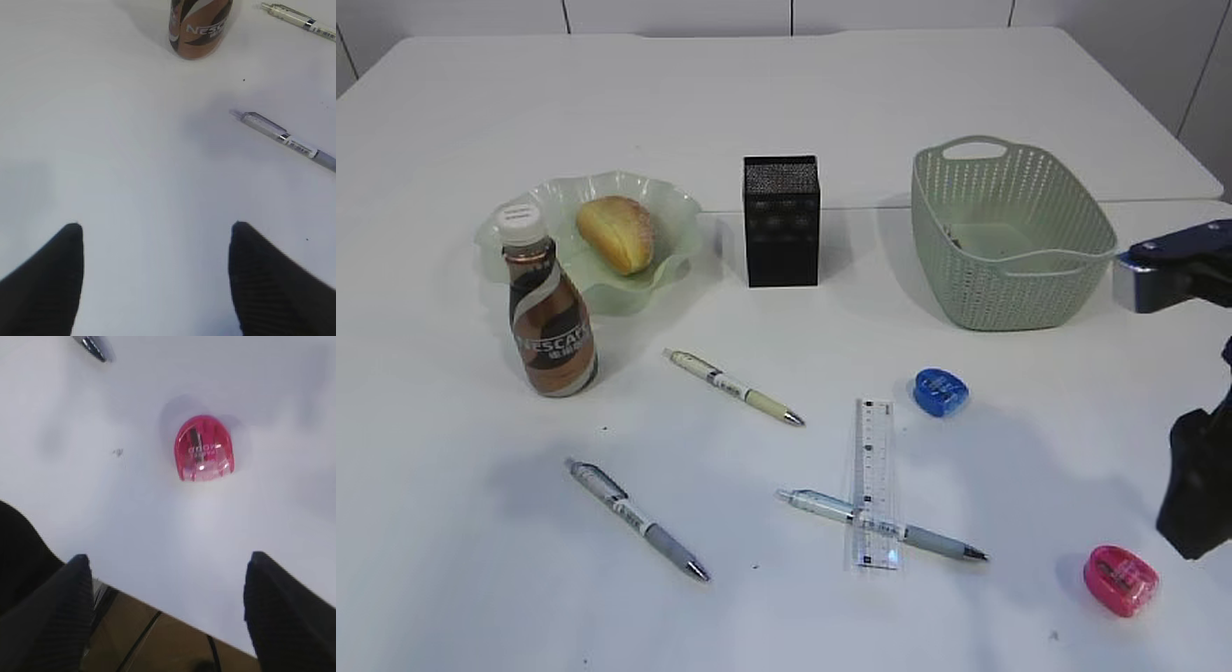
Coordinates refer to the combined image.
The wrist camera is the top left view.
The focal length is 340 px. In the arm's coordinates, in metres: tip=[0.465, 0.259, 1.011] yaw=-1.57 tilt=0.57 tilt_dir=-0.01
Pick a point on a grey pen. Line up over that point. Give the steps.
Grey pen: pixel (297, 146)
Spot straight below the gripper: (152, 234)
Offset right in the image ≈ 0.150 m
Offset up in the image ≈ 0.091 m
Image right, in the arm's axes = (cos(yaw), sin(yaw)) = (cos(-1.57), sin(-1.57)) = (0.001, -1.000)
Image up, in the arm's axes = (-sin(yaw), cos(yaw)) = (1.000, 0.001)
Move = offset right * image right + offset up * image up = 0.150 * (0.001, -1.000) + 0.091 * (1.000, 0.001) = (0.091, -0.150) m
New position = tip + move = (0.465, 0.259) + (0.091, -0.150) = (0.556, 0.109) m
Distance to move = sqrt(0.091^2 + (-0.150)^2) = 0.175 m
Lined up to begin with (within 0.02 m)? 0.175 >= 0.02, so no
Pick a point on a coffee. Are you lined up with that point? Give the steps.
Coffee: pixel (200, 26)
Spot straight below the gripper: (152, 234)
Offset right in the image ≈ 0.043 m
Offset up in the image ≈ 0.189 m
Image right, in the arm's axes = (cos(yaw), sin(yaw)) = (cos(-1.57), sin(-1.57)) = (0.001, -1.000)
Image up, in the arm's axes = (-sin(yaw), cos(yaw)) = (1.000, 0.001)
Move = offset right * image right + offset up * image up = 0.043 * (0.001, -1.000) + 0.189 * (1.000, 0.001) = (0.189, -0.043) m
New position = tip + move = (0.465, 0.259) + (0.189, -0.043) = (0.654, 0.216) m
Distance to move = sqrt(0.189^2 + (-0.043)^2) = 0.194 m
Lined up (within 0.02 m)? 0.194 >= 0.02, so no
